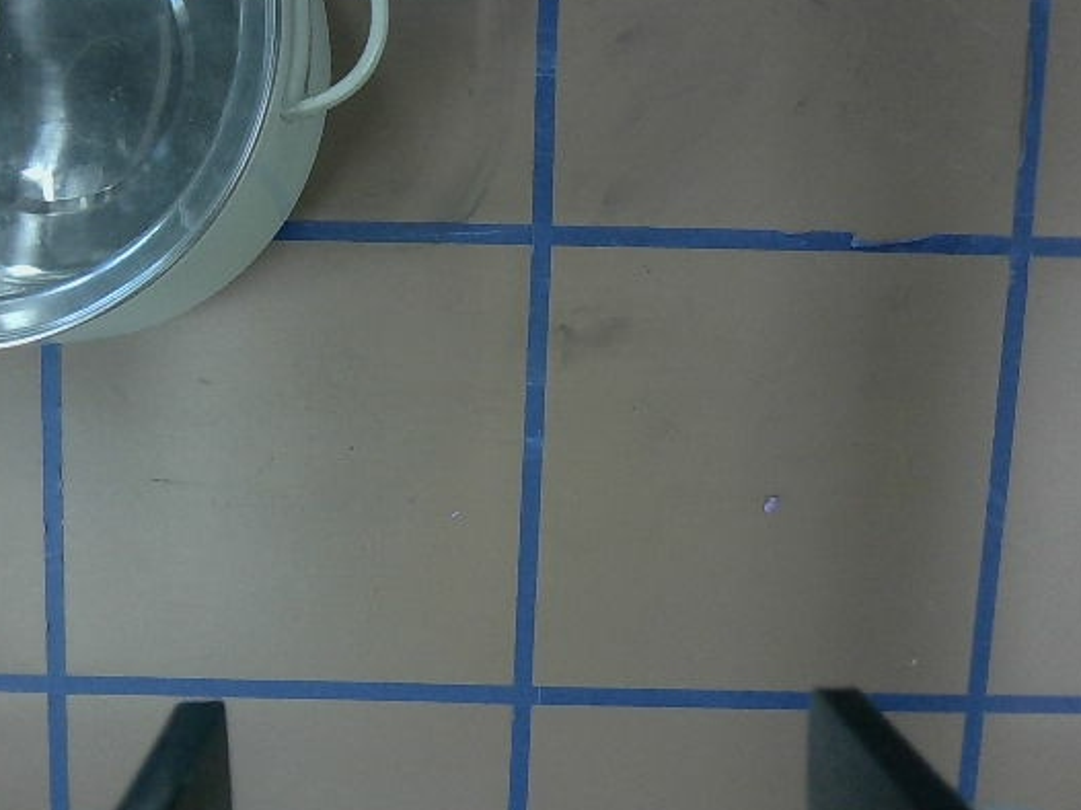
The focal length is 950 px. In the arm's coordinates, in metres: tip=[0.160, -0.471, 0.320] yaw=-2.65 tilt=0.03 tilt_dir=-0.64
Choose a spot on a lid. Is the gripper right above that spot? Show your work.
Lid: pixel (87, 79)
Going straight down, the gripper lands at: (475, 438)
Gap right in the picture ≈ -0.153 m
Gap up in the picture ≈ 0.158 m
Picture right, in the arm's axes = (cos(yaw), sin(yaw)) = (cos(-2.65), sin(-2.65)) = (-0.882, -0.472)
Picture up, in the arm's axes = (-sin(yaw), cos(yaw)) = (0.472, -0.882)
Move = gap right * picture right + gap up * picture up = -0.153 * (-0.882, -0.472) + 0.158 * (0.472, -0.882) = (0.210, -0.067) m
Goal = tip + move = (0.160, -0.471) + (0.210, -0.067) = (0.370, -0.538) m
Length of the move = sqrt(0.210^2 + (-0.067)^2) = 0.220 m
Lined up (within 0.02 m)? 0.220 >= 0.02, so no
